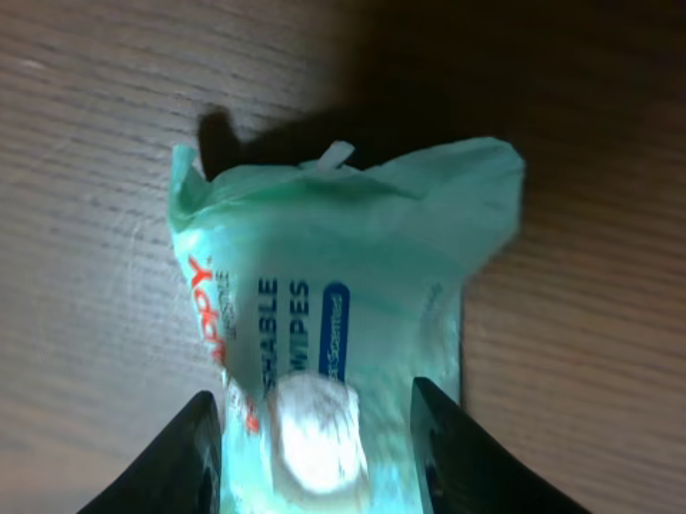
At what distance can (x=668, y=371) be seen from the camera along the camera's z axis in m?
0.13

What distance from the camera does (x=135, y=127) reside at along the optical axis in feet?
0.34

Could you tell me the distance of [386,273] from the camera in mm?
102

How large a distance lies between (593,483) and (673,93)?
4.49 inches

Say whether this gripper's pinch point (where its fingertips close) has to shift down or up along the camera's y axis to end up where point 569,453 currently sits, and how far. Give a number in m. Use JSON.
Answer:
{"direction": "down", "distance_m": 0.024}

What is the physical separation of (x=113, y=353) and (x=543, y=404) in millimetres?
124

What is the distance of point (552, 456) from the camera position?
0.14 metres

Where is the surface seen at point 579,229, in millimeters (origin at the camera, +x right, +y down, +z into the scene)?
(54, -6, 112)

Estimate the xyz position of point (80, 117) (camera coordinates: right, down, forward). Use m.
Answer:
(-0.061, -0.032, 0.101)

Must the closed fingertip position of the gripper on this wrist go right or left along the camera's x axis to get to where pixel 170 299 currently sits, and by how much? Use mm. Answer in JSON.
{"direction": "left", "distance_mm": 38}

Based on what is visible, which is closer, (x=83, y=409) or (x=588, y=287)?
(x=588, y=287)

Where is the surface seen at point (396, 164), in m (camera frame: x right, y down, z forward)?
(0.011, -0.020, 0.101)

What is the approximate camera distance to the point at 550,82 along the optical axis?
9.8cm

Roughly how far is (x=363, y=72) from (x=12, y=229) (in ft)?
0.32

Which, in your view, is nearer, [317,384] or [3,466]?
[317,384]

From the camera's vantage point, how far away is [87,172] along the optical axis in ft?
0.35

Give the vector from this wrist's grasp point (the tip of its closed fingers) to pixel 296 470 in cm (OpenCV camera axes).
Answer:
(-0.1, 1.0, 0.1)

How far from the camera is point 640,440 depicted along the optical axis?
0.14m

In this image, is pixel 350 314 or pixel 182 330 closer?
pixel 350 314

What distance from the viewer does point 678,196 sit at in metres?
0.11

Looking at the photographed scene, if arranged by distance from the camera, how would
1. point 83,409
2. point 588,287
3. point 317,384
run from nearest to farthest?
point 317,384 → point 588,287 → point 83,409

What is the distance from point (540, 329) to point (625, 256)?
0.086 feet

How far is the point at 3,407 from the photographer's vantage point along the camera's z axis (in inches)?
5.58

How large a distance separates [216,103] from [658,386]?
5.32 inches

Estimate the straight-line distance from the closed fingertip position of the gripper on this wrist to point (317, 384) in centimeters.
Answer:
0.9

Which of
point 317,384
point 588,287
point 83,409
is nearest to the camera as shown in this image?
point 317,384

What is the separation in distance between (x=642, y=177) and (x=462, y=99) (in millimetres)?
44
